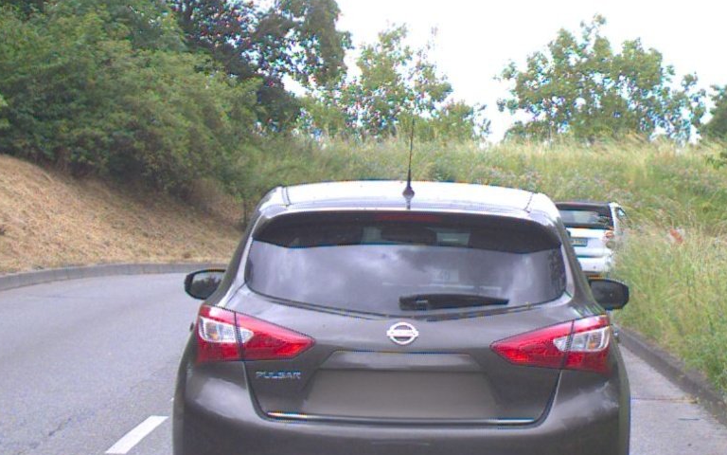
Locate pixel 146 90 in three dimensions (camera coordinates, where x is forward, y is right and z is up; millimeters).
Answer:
(60592, -4060, 2532)

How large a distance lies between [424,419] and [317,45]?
60065mm

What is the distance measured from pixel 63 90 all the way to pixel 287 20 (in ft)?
45.9

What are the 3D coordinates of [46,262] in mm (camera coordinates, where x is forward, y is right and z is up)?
(44879, -4380, -474)

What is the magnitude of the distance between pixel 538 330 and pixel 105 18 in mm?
49046

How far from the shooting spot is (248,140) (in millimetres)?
63036

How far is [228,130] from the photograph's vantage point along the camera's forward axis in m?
62.4

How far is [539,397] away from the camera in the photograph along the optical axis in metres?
11.8

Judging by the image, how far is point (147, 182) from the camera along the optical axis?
6194cm

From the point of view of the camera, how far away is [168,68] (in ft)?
203

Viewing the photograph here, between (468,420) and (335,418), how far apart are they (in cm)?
48

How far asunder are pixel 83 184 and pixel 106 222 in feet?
7.24

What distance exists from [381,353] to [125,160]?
48924mm

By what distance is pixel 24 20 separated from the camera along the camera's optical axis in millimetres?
59582

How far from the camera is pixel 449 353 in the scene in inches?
463

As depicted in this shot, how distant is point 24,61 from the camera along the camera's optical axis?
59.6 metres

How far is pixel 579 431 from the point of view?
11688 millimetres

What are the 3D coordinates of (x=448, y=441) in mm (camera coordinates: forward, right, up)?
(11714, 306, -766)
